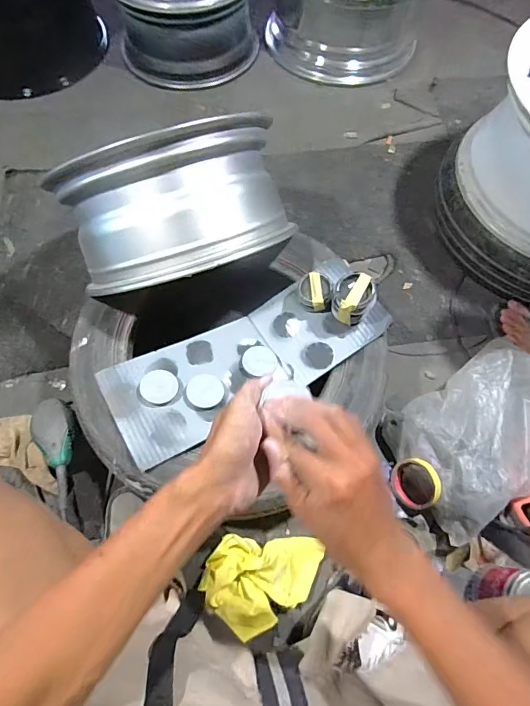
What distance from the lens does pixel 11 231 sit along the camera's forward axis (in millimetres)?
999

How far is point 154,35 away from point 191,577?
1410mm

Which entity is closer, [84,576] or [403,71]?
[84,576]

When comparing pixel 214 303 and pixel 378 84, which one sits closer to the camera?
pixel 214 303

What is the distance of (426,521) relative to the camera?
2.410 feet

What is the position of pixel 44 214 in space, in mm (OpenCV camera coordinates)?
(-542, -339, 1018)

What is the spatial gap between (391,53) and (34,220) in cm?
111.7

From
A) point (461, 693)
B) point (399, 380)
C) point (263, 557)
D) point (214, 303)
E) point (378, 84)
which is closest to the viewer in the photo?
point (461, 693)

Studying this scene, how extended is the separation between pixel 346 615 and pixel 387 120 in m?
1.187

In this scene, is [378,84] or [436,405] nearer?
[436,405]

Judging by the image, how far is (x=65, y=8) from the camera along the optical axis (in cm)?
119.5

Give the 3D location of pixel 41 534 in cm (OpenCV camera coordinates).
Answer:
(-20.4, 16.6, 37.2)

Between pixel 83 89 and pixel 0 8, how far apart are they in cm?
25.3

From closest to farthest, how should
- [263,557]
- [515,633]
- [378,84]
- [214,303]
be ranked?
[515,633]
[263,557]
[214,303]
[378,84]

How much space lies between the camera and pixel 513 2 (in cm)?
140.9

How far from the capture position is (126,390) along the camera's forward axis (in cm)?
64.5

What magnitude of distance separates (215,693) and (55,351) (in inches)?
28.30

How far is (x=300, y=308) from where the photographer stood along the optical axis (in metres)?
0.738

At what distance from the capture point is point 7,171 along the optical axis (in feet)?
3.506

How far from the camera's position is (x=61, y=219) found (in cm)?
100.4

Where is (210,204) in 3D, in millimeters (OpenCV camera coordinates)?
(-86, -232, 656)

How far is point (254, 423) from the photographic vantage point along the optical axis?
34.5cm

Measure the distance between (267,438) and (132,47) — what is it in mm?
1401
